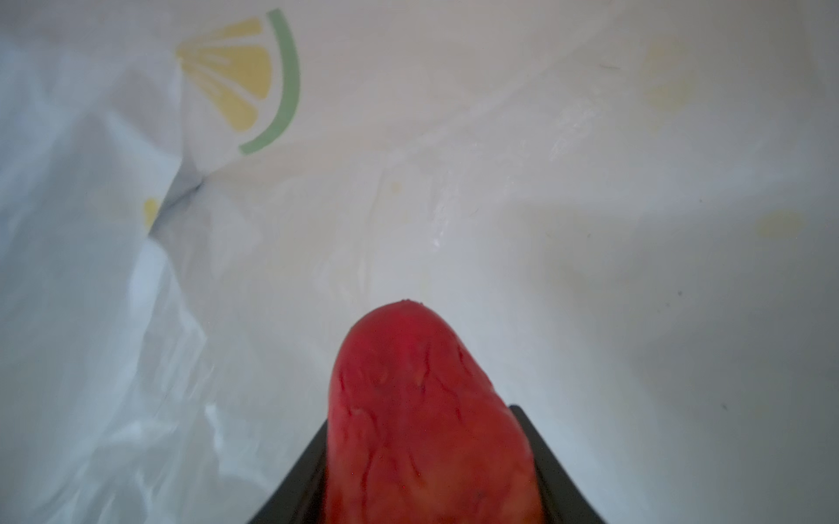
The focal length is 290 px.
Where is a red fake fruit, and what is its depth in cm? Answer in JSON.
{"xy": [429, 455], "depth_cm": 5.8}
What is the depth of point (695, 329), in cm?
12.3
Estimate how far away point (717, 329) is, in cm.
11.8
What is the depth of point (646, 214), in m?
0.144
